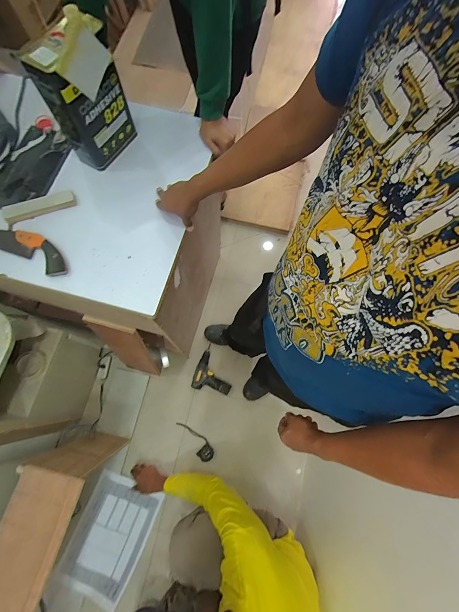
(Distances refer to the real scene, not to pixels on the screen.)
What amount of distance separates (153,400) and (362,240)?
4.254ft

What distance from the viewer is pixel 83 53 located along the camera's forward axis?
1.611 feet

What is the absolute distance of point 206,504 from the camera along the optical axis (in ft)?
2.941

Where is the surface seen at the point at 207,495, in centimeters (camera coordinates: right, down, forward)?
(-7.5, 63.9, 92.6)

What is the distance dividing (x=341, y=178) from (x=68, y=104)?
613mm

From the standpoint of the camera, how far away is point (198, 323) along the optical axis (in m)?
1.426

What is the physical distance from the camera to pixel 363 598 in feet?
2.602

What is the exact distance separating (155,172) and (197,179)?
0.325m

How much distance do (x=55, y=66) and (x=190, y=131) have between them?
37.9 cm

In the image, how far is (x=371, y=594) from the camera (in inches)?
30.23

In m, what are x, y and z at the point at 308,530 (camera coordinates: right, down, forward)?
(0.314, 0.896, 1.097)

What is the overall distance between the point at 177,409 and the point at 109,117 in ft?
3.836

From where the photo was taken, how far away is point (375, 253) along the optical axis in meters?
0.228

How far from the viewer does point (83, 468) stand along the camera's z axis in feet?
2.892

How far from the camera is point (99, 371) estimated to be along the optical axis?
1.345 metres

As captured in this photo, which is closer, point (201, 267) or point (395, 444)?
point (395, 444)

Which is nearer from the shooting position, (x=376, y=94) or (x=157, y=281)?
(x=376, y=94)

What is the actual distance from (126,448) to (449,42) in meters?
1.492

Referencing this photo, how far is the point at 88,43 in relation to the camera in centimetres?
48.9

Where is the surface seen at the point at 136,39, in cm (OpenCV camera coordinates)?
(-55.1, -157.5, 162.1)

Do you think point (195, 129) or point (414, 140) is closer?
point (414, 140)

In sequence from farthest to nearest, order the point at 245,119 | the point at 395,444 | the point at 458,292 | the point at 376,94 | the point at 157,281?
the point at 245,119 → the point at 157,281 → the point at 395,444 → the point at 376,94 → the point at 458,292

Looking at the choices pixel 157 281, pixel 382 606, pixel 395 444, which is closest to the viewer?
pixel 395 444
